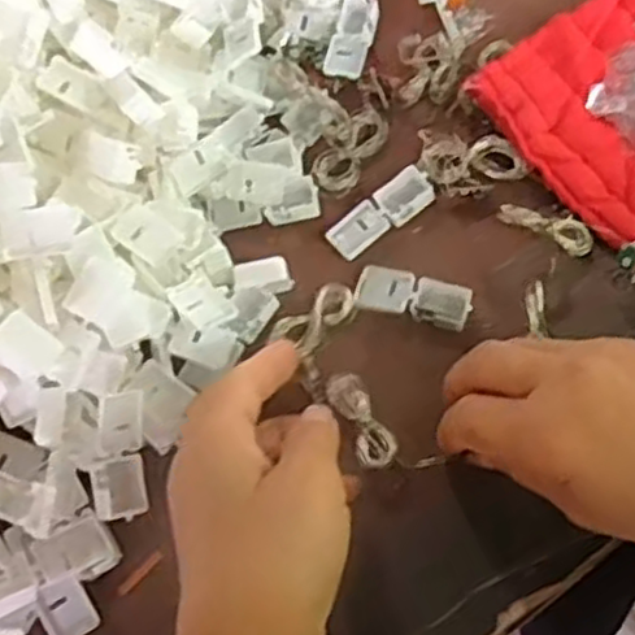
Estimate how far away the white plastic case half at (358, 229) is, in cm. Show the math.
Opposite edges: (335, 250), (381, 210)
Real size ≈ 3.0 cm
Size in the image = √((381 − 335)² + (250 − 210)²) = 61 px
Focal length ≈ 880 px
Distance = focal length × real size ÷ size in the image = 880 × 3.0 ÷ 61 = 43.3 cm
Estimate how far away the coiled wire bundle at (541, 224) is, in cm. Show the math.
Opposite edges: (502, 205), (592, 250)
Real size ≈ 4.8 cm
Size in the image = √((592 − 502)² + (250 − 205)²) = 101 px
Distance = focal length × real size ÷ size in the image = 880 × 4.8 ÷ 101 = 41.8 cm
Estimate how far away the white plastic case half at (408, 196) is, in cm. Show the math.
Opposite edges: (380, 211), (426, 174)
Real size ≈ 2.9 cm
Size in the image = √((426 − 380)² + (211 − 174)²) = 59 px
Distance = focal length × real size ÷ size in the image = 880 × 2.9 ÷ 59 = 43.3 cm
